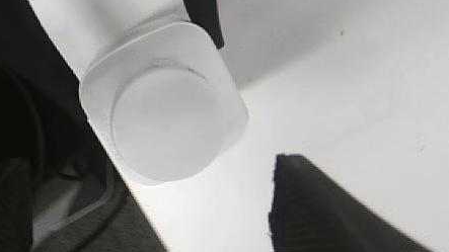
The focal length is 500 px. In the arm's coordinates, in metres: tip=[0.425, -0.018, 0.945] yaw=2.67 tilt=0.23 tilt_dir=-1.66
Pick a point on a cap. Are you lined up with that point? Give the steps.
Cap: pixel (166, 117)
Spot straight below the gripper: (163, 134)
Gap right in the picture: about 0.000 m
Gap up in the picture: about 0.006 m
Picture right, in the arm's axes = (cos(yaw), sin(yaw)) = (cos(2.67), sin(2.67)) = (-0.891, 0.454)
Picture up, in the arm's axes = (-sin(yaw), cos(yaw)) = (-0.454, -0.891)
Move = gap right * picture right + gap up * picture up = 0.000 * (-0.891, 0.454) + 0.006 * (-0.454, -0.891) = (-0.003, -0.005) m
Target = tip + move = (0.425, -0.018) + (-0.003, -0.005) = (0.422, -0.023) m
Length of the move = sqrt((-0.003)^2 + (-0.005)^2) = 0.006 m
Lined up (within 0.02 m)? 0.006 < 0.02, so yes
